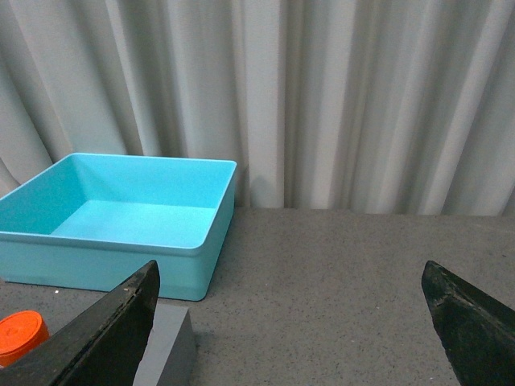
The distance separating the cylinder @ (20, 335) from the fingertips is 30.4 cm.
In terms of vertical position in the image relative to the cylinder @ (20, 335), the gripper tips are further up.
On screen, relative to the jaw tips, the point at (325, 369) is lower.
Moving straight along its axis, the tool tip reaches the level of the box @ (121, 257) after 22.1 cm.
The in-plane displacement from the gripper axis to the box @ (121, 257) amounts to 17.4 cm to the left and 18.8 cm down.
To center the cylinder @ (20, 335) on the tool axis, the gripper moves 22.1 cm to the left and 18.0 cm down.
